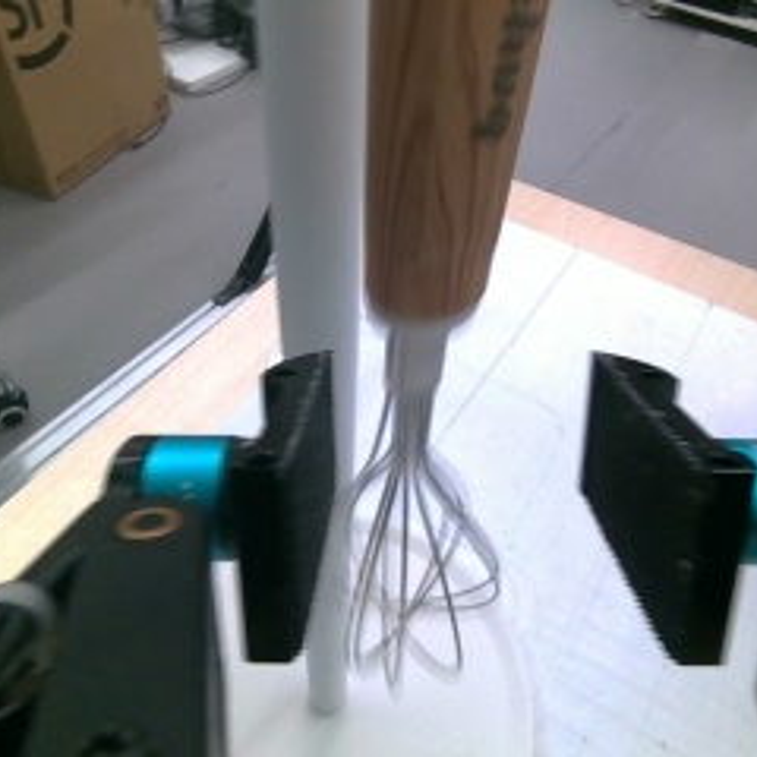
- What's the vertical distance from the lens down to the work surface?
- about 37.8 centimetres
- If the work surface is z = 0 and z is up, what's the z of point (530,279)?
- about 0.0 centimetres
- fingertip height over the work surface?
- about 29.0 centimetres
